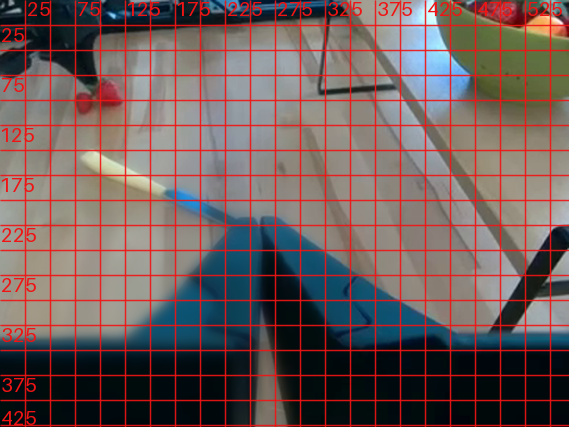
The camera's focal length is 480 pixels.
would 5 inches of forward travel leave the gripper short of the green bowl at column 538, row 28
yes
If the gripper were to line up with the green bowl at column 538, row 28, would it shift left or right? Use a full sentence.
To reach the green bowl at column 538, row 28, the hand has to go right.
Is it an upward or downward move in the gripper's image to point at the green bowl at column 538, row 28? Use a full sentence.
To face the green bowl at column 538, row 28 head-on, the arm should shift in its camera frame up.
